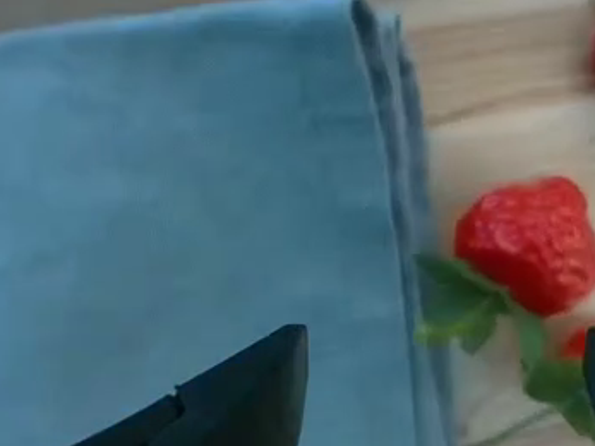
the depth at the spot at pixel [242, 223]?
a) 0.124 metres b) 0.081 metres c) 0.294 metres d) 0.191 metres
a) 0.124 metres
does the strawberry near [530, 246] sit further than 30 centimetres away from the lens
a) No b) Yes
a) No
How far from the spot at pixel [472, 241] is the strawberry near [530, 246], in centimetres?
1.2 centimetres
